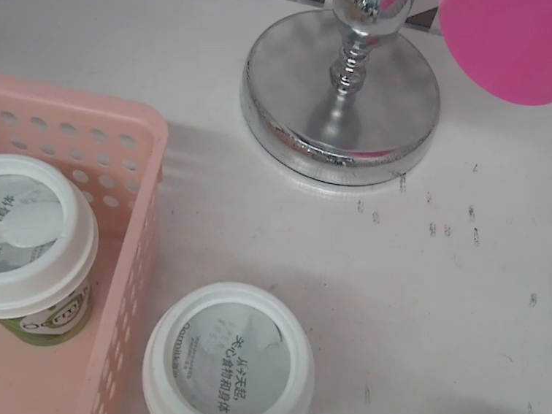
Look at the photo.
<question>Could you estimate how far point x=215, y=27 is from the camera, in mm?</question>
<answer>438</answer>
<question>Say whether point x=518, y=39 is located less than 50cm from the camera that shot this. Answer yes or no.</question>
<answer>yes</answer>
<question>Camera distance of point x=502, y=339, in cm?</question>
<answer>31.5</answer>
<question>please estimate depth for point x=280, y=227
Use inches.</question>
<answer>13.0</answer>
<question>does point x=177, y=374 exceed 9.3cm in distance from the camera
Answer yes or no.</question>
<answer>yes</answer>
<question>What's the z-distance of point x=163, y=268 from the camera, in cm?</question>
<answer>29.5</answer>
